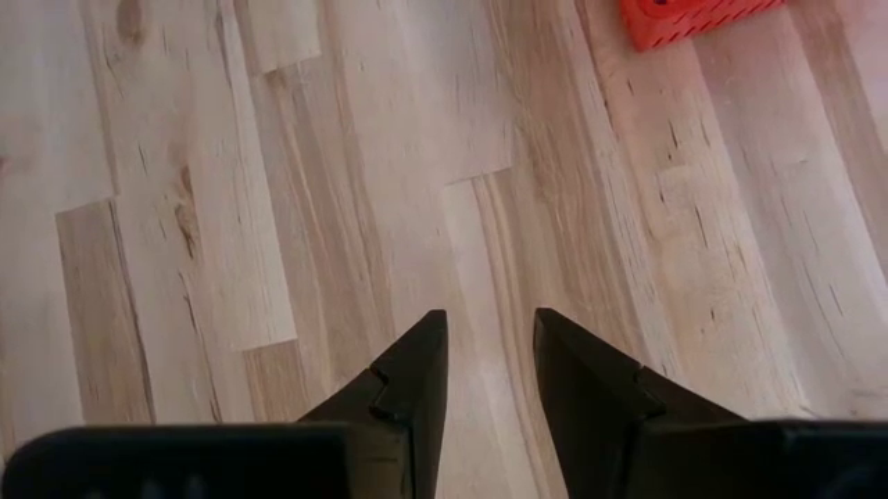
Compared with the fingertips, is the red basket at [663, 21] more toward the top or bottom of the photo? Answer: Top.
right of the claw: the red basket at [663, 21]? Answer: Yes.
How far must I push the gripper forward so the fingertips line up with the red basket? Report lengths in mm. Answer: 108 millimeters.
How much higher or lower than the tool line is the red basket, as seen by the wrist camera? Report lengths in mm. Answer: Up 80 millimeters.
